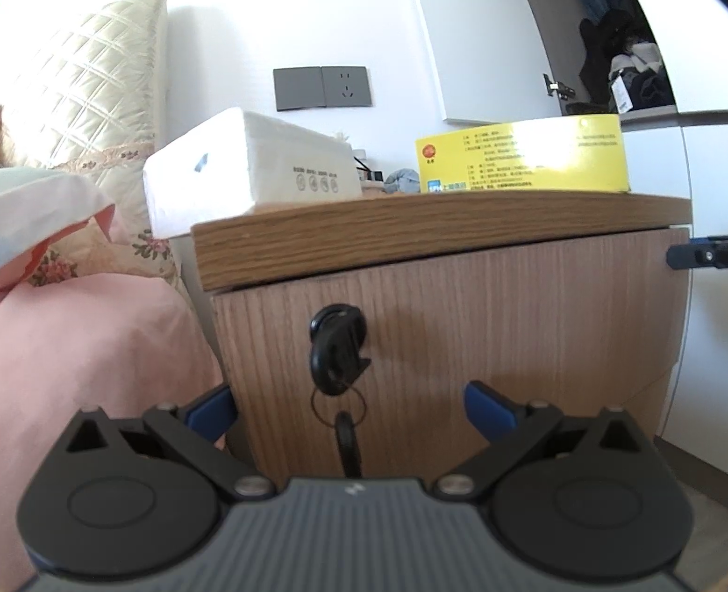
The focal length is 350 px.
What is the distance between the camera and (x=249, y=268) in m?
0.122

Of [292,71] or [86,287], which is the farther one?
[292,71]

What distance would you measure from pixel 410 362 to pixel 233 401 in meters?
0.075

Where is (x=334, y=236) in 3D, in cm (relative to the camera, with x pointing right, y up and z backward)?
(-1.1, 2.2, -12.8)

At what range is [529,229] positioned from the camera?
154 mm

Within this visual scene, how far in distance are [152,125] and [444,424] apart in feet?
1.650

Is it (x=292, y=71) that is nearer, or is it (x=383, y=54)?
(x=292, y=71)

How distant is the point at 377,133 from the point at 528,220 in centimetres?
51.2

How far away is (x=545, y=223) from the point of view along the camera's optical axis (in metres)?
0.157

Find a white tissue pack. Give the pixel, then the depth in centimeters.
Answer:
(253,169), 15.2 centimeters

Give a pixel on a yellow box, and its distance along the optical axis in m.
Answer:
[524,155], 0.210 m

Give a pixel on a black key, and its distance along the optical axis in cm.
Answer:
(336, 356), 11.5 cm

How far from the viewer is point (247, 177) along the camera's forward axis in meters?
0.151

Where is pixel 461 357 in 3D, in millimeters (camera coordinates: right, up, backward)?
(44, -27, -150)

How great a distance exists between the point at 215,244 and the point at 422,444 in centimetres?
12.3

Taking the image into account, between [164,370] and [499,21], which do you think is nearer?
[164,370]

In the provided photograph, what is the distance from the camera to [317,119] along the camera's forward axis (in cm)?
55.1

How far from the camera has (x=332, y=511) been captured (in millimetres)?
52

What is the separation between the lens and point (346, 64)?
0.544m

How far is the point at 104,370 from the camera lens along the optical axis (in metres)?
0.151
